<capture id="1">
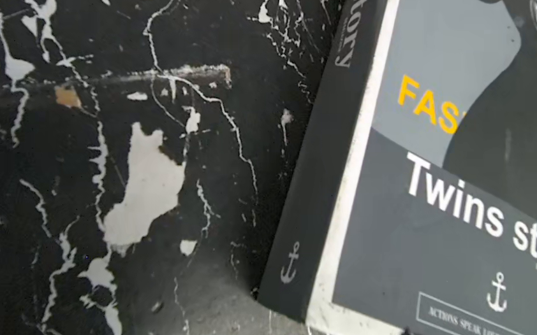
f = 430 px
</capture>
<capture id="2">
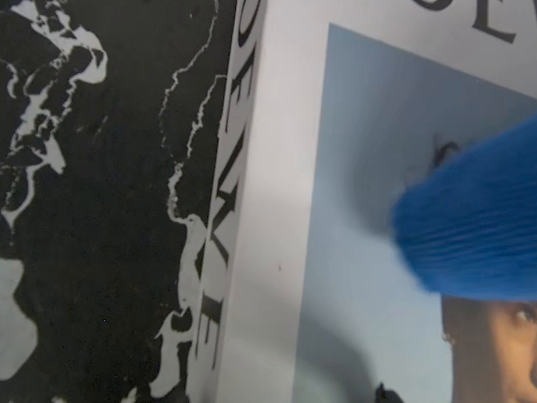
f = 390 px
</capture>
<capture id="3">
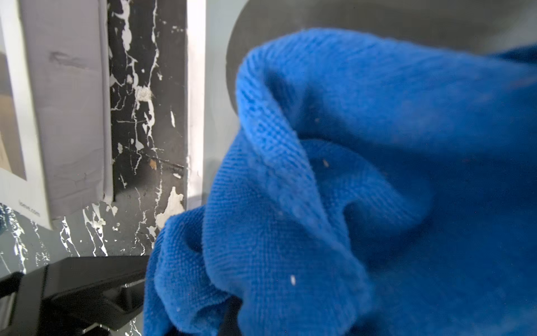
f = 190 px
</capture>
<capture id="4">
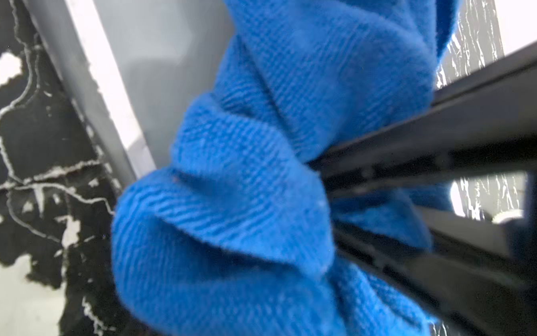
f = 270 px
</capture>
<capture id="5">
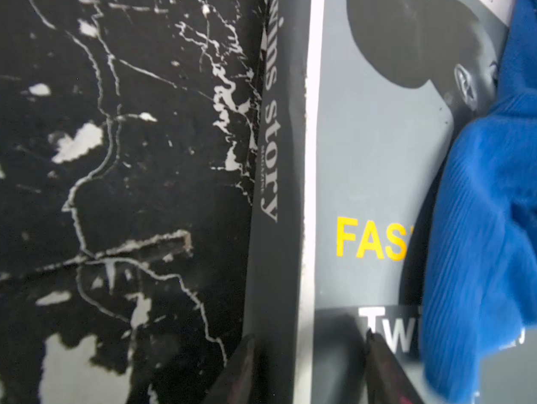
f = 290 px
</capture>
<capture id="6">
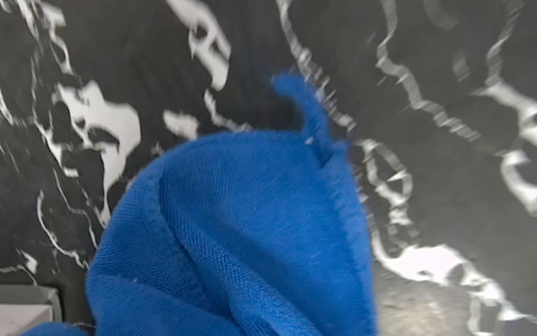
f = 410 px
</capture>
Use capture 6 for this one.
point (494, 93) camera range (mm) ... 160
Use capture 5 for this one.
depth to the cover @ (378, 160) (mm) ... 103
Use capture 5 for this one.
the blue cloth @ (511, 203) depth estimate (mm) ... 115
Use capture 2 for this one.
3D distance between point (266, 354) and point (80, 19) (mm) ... 109
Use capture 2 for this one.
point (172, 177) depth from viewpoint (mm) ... 126
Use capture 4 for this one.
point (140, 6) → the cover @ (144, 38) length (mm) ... 10
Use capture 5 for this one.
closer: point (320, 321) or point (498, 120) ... point (320, 321)
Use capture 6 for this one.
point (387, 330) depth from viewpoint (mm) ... 171
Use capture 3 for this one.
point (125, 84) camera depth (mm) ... 135
